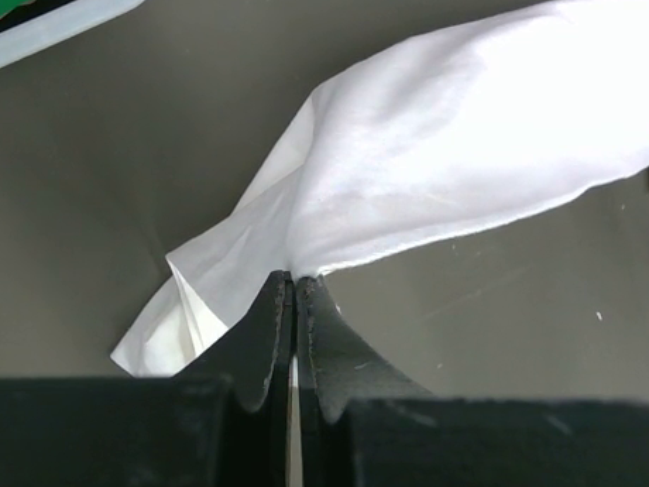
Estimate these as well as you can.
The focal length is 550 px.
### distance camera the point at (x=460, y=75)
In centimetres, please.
Approximately 27.5 cm.

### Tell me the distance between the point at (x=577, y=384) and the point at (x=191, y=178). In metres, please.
Approximately 0.354 m.

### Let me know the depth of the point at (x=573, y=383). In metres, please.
Approximately 0.470 m.

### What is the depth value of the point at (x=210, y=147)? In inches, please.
Approximately 14.5 in.

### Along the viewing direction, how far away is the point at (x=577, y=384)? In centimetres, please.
Approximately 47.0 cm.

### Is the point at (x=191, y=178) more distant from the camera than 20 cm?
Yep.

